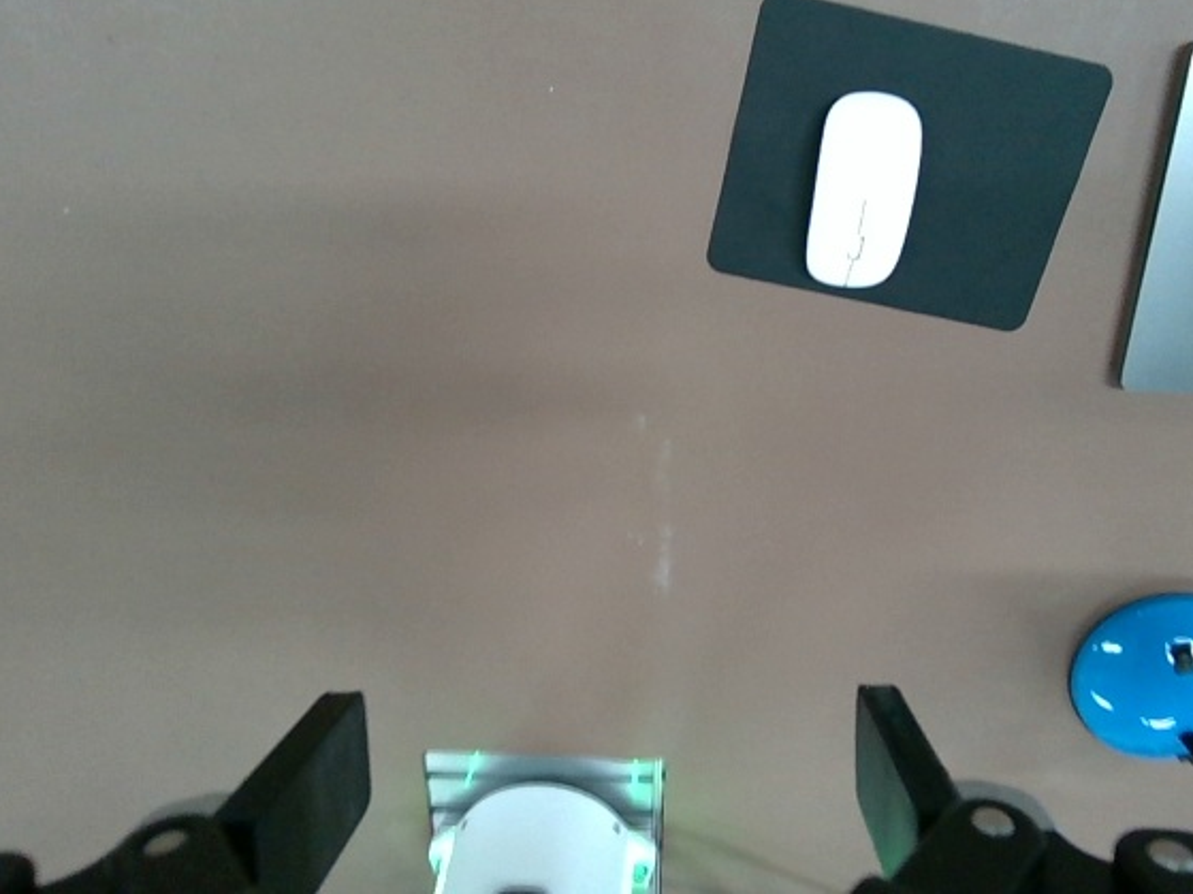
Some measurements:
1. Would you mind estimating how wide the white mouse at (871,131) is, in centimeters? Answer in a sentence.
The estimated width of the white mouse at (871,131) is 5.8 cm.
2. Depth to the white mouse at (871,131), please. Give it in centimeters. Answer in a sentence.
Measured from the camera, the white mouse at (871,131) is 46.3 cm away.
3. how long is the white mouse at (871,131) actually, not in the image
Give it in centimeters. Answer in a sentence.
The actual length of the white mouse at (871,131) is close to 11.1 cm.
